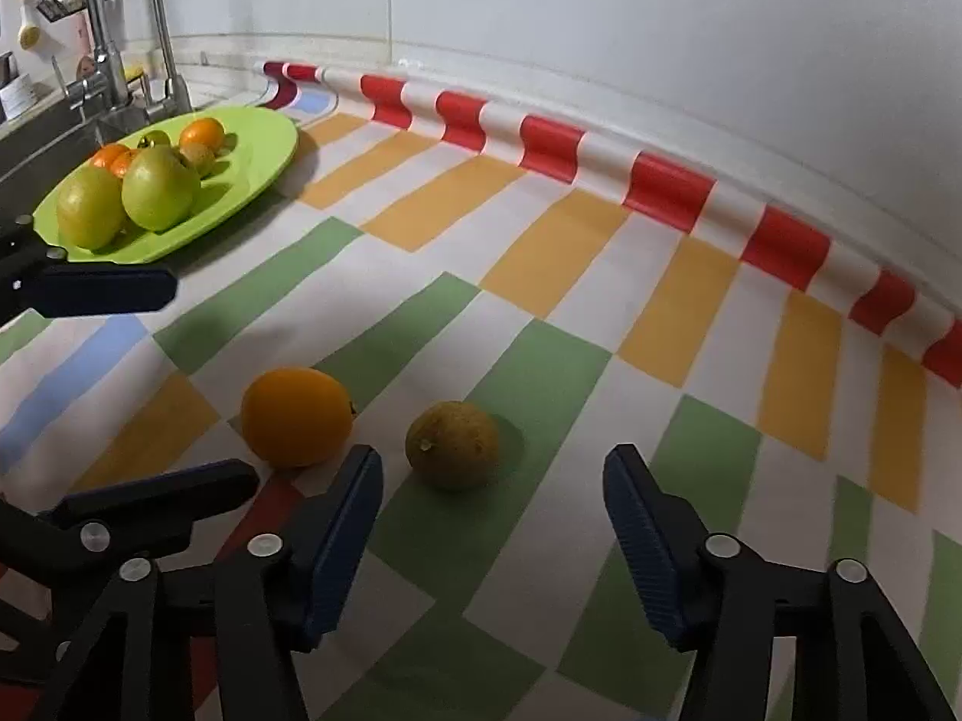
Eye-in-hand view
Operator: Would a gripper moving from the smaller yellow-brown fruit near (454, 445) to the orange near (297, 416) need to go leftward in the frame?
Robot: yes
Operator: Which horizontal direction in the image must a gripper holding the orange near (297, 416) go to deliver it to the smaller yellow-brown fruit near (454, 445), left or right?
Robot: right
